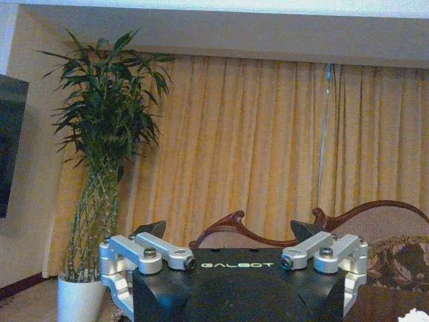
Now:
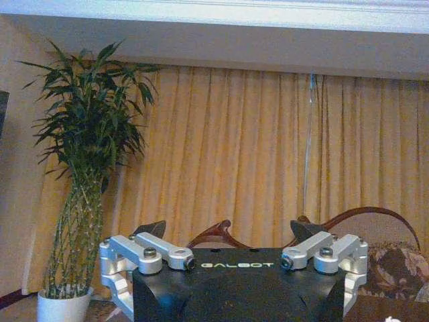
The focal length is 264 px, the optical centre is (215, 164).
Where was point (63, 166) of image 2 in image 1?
[80, 155]
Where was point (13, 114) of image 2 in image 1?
[32, 103]
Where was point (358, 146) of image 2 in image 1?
[376, 138]
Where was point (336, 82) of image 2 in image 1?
[355, 72]
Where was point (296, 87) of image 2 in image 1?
[313, 77]
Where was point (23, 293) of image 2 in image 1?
[43, 276]
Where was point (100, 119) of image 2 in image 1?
[116, 109]
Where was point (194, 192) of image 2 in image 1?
[207, 182]
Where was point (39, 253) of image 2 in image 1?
[57, 238]
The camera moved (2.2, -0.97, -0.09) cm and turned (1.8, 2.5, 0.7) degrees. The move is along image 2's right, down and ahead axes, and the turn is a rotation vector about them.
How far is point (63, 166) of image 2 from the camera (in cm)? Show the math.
Match in image 1: (80, 155)
Lens distortion: small
Without the rotation = (80, 155) rotated by (-1.8, -2.5, -0.7) degrees = (65, 165)
Shift in x = 65 - 63 = 2 px, too small to triangulate
Depth ≈ 249.4 cm
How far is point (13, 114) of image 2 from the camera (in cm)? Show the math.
Match in image 1: (32, 103)
Lens distortion: small
Without the rotation = (32, 103) rotated by (-1.8, -2.5, -0.7) degrees = (15, 112)
Shift in x = 15 - 13 = 2 px, too small to triangulate
Depth ≈ 216.1 cm
